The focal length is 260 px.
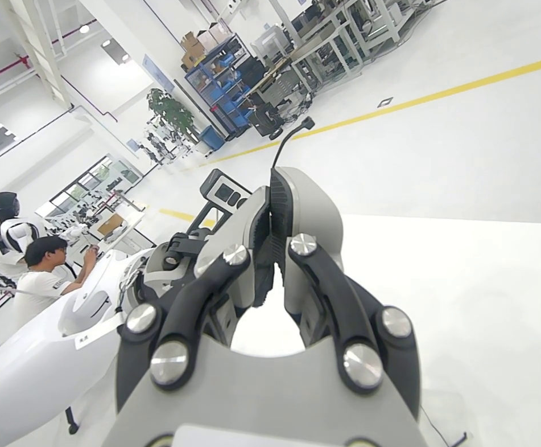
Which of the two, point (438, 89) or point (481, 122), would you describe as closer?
point (481, 122)

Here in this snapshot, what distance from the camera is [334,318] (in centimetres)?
7.1

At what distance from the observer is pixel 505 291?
1.062 ft

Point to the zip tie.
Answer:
(308, 123)

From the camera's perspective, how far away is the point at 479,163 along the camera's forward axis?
4.236ft

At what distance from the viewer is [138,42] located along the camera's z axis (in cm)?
414.5

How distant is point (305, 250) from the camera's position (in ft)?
0.284

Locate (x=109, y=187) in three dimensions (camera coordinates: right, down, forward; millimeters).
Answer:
(-3832, -900, 5903)

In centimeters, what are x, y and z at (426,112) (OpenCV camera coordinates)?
(118.4, -85.2, 181.0)

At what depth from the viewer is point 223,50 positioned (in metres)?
4.268

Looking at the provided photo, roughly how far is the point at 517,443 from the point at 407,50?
11.661ft

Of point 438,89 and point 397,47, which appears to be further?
point 397,47

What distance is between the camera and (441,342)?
33.3cm

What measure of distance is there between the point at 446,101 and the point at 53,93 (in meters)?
8.111

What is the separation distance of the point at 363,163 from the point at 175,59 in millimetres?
4512

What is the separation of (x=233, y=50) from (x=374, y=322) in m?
5.406

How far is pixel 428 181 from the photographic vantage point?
1430 mm

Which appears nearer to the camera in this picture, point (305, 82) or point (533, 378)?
point (533, 378)
